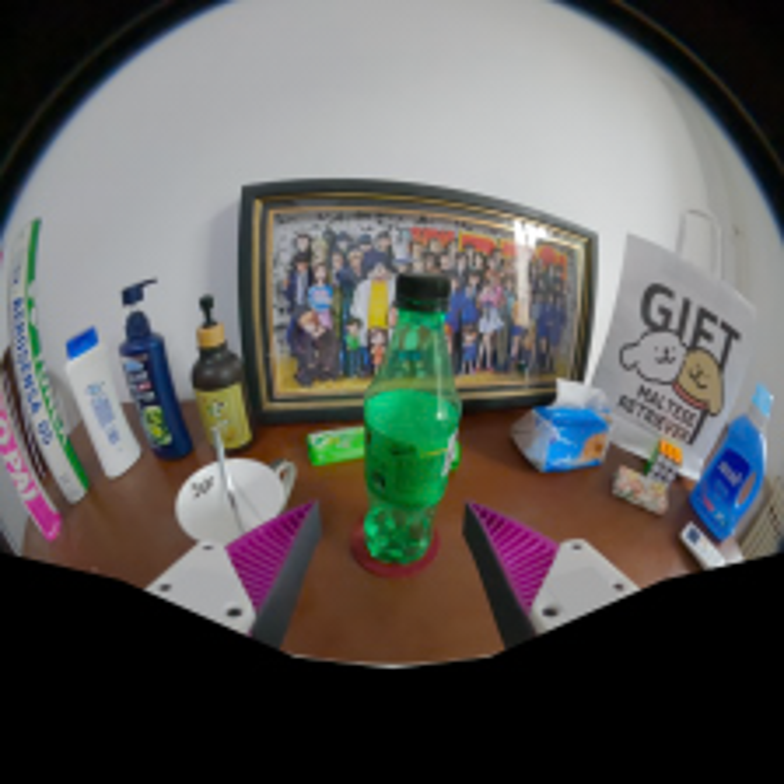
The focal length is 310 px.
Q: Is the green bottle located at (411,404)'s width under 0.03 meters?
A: nope
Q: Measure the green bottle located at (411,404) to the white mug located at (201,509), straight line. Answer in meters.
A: Best guess: 0.201 meters.
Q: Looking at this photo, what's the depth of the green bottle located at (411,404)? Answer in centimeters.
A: Looks like 17.1 centimeters.
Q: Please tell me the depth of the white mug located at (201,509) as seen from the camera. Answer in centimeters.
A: I'd estimate 20.9 centimeters.
